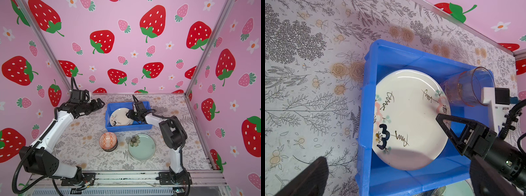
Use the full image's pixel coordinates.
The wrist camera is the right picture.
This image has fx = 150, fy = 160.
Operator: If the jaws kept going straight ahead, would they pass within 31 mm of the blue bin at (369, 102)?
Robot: no
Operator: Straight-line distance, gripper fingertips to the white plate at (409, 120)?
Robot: Around 253 mm to the white plate at (409, 120).
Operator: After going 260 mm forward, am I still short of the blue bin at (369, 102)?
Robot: no
